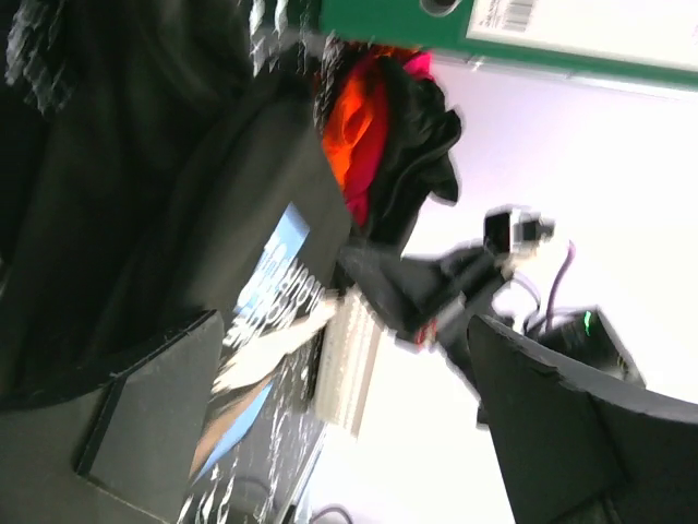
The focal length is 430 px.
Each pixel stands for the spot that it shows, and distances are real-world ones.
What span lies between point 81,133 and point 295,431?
21.41 inches

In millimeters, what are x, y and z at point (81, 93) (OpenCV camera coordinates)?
(-88, -56, 138)

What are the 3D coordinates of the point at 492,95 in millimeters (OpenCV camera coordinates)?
(221, -266, 659)

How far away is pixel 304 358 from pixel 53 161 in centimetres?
45.1

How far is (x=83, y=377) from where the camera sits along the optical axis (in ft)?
0.27

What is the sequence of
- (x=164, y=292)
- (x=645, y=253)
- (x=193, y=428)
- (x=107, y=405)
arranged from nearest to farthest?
(x=107, y=405)
(x=193, y=428)
(x=164, y=292)
(x=645, y=253)

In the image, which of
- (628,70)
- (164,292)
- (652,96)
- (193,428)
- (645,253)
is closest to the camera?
(193,428)

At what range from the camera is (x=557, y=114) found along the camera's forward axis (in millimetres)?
645

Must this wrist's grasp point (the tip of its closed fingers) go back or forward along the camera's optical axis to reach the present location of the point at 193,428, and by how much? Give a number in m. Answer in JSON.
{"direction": "back", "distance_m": 0.029}

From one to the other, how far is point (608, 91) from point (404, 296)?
52.5cm

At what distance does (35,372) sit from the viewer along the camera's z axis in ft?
0.47

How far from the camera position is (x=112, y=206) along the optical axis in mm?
160

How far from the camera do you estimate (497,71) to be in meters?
0.65

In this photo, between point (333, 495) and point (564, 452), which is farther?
point (333, 495)

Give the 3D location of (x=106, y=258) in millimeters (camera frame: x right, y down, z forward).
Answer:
(-94, -3, 163)

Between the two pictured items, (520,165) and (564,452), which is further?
(520,165)

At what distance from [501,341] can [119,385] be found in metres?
0.10

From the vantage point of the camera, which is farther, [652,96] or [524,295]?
[524,295]

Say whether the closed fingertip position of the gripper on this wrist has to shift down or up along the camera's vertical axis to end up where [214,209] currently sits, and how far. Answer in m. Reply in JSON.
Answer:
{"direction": "up", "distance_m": 0.041}

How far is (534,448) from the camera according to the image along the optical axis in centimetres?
8.7

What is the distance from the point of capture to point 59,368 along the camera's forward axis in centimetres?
15.1

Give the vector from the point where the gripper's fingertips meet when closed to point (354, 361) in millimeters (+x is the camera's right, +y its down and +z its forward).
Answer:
(8, 114, 444)

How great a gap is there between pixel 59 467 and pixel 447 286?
29.5 centimetres

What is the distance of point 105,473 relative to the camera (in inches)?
2.96

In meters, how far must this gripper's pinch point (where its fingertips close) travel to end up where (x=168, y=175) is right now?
0.10

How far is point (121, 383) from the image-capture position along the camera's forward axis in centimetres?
8.0

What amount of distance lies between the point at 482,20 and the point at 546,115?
1.342ft
